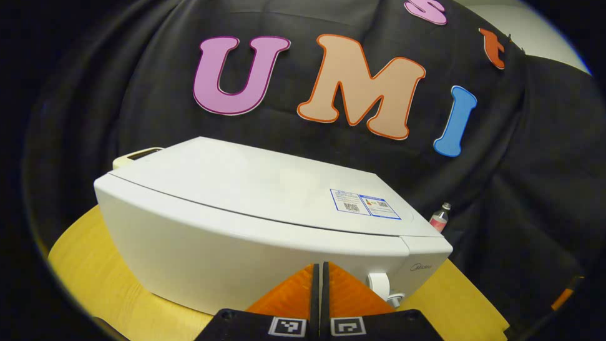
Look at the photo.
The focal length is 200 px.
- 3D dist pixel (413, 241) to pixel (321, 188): 12.9 cm
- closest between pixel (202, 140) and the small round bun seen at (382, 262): not in the image
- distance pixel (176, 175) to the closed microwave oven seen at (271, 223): 12.3 cm
